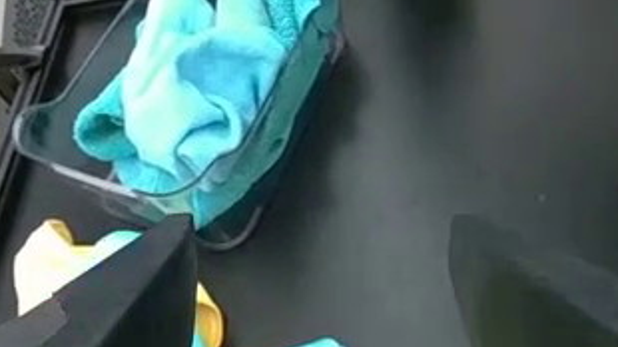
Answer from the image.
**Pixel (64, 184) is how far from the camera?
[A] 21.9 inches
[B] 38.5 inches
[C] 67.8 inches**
A

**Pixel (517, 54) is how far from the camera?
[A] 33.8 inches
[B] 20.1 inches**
B

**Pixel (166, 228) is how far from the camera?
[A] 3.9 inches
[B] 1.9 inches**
A

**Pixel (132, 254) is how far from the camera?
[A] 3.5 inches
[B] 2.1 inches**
A

